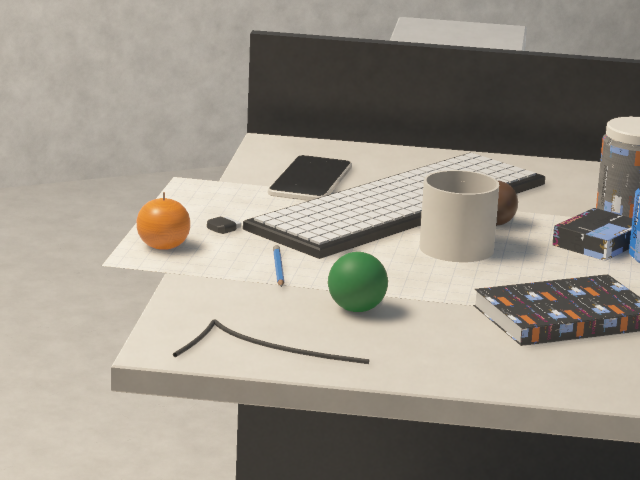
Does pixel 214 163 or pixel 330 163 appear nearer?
pixel 330 163

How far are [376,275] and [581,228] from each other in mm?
356

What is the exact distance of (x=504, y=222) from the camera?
241.9 cm

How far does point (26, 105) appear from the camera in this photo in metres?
4.81

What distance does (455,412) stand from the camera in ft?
6.41

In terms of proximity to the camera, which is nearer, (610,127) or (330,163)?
(610,127)

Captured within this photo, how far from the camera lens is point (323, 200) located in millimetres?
2446

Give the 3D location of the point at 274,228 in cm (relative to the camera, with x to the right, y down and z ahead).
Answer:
(-5.5, -1.4, 234.9)

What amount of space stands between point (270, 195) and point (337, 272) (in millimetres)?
403

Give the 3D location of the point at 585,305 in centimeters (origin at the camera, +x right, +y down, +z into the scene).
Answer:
(29.2, 7.2, 214.2)

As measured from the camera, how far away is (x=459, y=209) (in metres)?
2.29

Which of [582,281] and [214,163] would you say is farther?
[214,163]

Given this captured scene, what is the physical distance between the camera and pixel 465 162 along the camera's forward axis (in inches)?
102.97

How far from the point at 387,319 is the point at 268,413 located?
0.88m

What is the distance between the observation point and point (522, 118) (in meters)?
2.77

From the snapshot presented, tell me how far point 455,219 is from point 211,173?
2.79 meters

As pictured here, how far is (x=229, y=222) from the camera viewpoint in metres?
2.37
